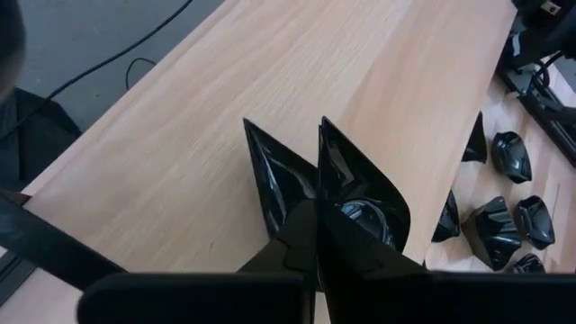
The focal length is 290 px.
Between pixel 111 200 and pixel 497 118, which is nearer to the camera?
pixel 111 200

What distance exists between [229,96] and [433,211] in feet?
0.53

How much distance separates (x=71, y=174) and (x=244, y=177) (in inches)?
2.84

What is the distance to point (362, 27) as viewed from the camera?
20.3 cm

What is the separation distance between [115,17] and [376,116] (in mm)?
1203

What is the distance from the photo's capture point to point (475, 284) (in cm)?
3.5

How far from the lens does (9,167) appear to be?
1.559ft

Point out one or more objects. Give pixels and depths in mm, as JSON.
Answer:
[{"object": "mini shaped plate", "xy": [361, 194], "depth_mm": 124}]

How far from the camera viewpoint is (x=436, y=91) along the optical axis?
0.754ft

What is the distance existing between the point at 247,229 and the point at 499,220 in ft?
1.43

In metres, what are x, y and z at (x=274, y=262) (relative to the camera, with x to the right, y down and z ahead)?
(-0.003, 0.021, 0.062)

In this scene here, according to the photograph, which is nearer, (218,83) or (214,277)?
(214,277)

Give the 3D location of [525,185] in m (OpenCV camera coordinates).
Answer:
(0.430, 0.038, 0.527)

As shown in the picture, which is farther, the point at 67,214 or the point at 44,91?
the point at 44,91

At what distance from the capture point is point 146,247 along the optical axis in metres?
0.12

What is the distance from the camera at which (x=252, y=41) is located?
0.530 feet

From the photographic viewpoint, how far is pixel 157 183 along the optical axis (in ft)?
0.42

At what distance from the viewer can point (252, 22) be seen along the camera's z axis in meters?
0.16
